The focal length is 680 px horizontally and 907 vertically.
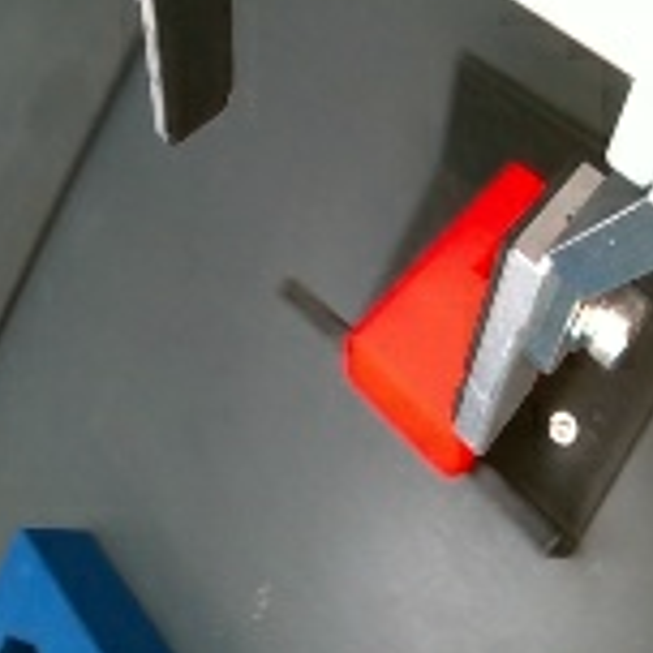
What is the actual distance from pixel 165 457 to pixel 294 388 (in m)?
0.082

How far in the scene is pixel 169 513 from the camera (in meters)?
0.355

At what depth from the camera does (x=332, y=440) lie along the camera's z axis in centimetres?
32.4

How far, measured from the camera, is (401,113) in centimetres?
33.9

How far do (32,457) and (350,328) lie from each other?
244 millimetres

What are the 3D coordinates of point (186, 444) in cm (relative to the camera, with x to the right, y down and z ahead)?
(-7.6, 4.8, 35.7)

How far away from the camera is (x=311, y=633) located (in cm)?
31.2

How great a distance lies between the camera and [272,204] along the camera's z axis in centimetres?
36.1

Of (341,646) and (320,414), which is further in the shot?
(320,414)

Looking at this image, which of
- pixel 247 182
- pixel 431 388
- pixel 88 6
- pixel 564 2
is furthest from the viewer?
pixel 88 6

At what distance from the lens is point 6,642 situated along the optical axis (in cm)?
32.5

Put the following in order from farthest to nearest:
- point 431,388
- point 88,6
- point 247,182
1. point 88,6
2. point 247,182
3. point 431,388

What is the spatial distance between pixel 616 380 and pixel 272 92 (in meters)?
0.209

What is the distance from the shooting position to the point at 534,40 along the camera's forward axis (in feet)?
1.044

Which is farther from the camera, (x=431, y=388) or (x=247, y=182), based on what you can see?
(x=247, y=182)

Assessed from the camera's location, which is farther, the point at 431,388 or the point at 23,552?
the point at 23,552

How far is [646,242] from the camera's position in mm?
96

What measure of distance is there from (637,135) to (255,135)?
0.973 ft

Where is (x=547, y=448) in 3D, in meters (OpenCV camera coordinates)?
(0.089, 0.038, 0.277)

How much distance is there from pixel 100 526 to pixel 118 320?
9.1 cm

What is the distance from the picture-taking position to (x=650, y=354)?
0.269m

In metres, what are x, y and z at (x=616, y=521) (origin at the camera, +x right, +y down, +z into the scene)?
(0.114, 0.058, 0.270)

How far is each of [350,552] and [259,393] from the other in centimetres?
7.7
